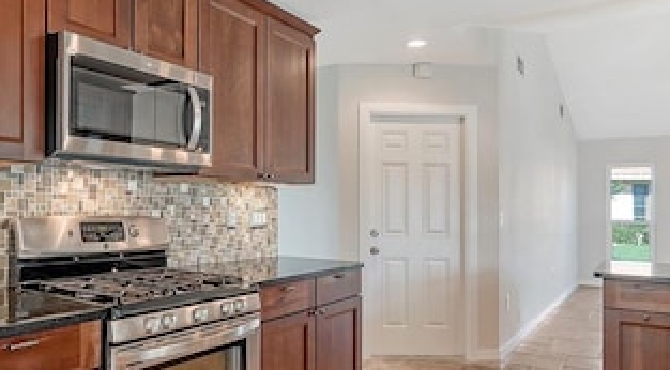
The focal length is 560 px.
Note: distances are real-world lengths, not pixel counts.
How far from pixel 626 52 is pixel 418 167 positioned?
3365mm

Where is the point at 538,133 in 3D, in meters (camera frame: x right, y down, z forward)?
(2.05, -0.53, 6.17)

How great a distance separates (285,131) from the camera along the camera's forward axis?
321cm

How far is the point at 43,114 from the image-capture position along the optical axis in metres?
1.87

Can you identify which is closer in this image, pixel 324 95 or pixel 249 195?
pixel 249 195

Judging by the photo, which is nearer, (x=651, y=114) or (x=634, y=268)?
(x=634, y=268)

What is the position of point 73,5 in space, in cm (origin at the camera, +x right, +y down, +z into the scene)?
(-97, -66, 197)

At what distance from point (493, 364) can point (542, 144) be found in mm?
2741

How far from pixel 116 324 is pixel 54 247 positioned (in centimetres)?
62

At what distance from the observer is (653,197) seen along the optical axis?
8.59 meters

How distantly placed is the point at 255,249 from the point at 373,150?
1658 millimetres

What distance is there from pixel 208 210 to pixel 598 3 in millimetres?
2684

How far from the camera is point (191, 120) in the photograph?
93.7 inches

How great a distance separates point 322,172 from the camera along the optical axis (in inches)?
186

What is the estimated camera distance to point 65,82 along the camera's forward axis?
1864 mm

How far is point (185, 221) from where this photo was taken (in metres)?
2.92

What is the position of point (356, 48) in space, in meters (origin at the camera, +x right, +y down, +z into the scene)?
(0.13, -1.01, 4.24)

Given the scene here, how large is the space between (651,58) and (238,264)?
5.74m

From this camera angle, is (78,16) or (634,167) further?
(634,167)

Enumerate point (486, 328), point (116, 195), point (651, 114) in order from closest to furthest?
point (116, 195) < point (486, 328) < point (651, 114)

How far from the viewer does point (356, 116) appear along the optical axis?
4.71 metres

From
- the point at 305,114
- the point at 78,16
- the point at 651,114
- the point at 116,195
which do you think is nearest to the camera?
the point at 78,16

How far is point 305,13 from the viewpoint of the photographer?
340 cm
